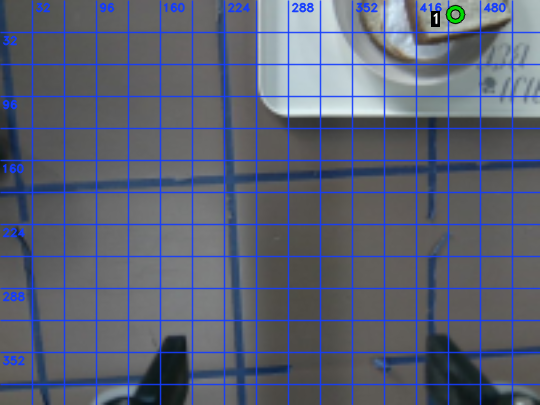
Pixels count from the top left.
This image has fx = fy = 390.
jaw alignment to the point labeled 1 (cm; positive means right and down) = [17.4, -22.4]
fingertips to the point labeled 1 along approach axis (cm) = 27.1
